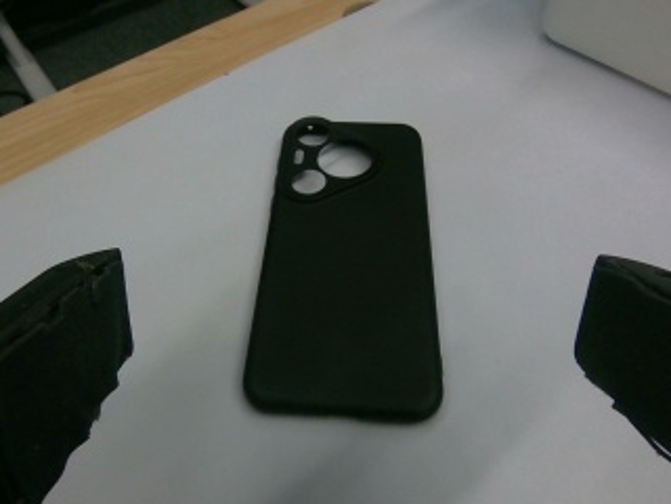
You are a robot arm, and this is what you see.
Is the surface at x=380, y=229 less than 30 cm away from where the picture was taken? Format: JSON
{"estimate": true}

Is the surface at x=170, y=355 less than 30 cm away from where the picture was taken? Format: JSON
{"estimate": true}

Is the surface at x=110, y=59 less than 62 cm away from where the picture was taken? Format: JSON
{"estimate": false}

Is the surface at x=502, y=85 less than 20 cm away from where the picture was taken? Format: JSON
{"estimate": false}

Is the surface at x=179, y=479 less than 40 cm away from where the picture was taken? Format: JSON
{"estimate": true}

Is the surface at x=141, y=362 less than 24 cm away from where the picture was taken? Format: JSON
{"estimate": true}

